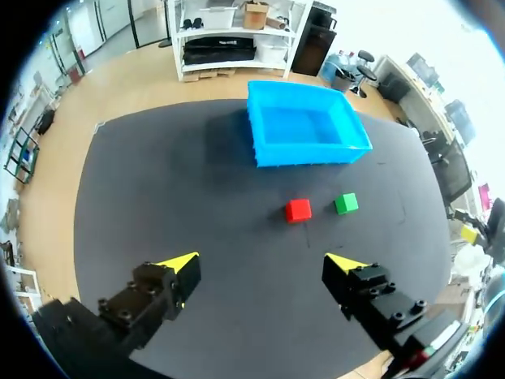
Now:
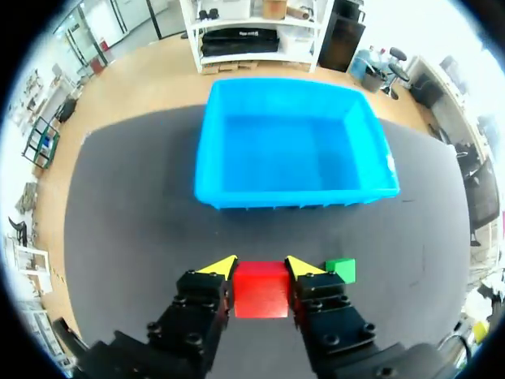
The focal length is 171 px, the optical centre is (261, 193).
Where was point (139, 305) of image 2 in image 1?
hidden
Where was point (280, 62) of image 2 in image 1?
[256, 69]
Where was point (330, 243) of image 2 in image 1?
[333, 187]
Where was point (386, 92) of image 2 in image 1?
[355, 91]
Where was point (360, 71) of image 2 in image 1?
[330, 74]
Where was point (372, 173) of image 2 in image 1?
[352, 142]
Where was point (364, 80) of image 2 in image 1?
[333, 82]
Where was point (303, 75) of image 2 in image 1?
[277, 80]
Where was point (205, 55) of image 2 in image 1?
[186, 63]
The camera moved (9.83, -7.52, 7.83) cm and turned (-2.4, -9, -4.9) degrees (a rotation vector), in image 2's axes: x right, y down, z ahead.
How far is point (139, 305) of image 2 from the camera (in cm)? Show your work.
Match in image 1: hidden, so can't triangulate
Depth ~ 16.2 cm
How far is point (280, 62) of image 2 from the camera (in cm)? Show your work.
Match in image 1: (256, 69)
Lens distortion: too large to triangulate
Depth ~ 135.5 cm
